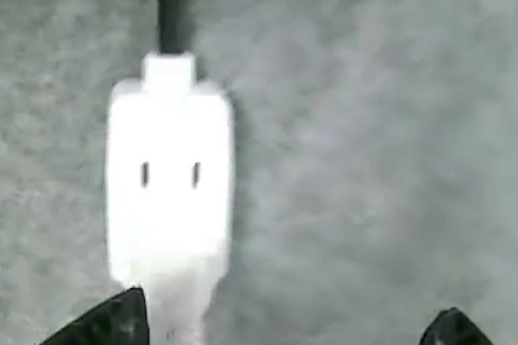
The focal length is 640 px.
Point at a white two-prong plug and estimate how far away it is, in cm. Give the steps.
Pixel: (171, 121)
Endpoints: (107, 205), (231, 205)
Apparent span = 231 − 107 = 124 px
Actual span ≈ 3.1 cm
Depth = focal length × actual span / apparent span = 640 × 3.1 / 124 = 16.0 cm
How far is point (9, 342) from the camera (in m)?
0.190
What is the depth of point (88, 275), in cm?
18.3
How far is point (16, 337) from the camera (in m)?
0.189
